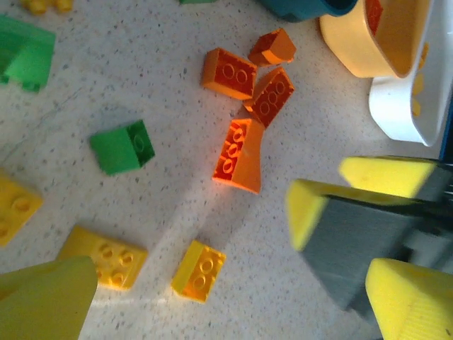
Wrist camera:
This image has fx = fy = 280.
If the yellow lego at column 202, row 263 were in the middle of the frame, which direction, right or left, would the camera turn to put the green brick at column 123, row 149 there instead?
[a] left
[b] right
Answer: [a] left
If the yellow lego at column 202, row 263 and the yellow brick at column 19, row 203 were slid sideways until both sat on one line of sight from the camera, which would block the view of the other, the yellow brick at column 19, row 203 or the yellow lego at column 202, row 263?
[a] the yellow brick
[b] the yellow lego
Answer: [a] the yellow brick
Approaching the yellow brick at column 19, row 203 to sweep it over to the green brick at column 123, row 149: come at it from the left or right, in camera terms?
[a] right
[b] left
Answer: [b] left
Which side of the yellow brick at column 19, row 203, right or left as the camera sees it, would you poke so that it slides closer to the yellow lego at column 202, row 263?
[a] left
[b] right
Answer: [a] left
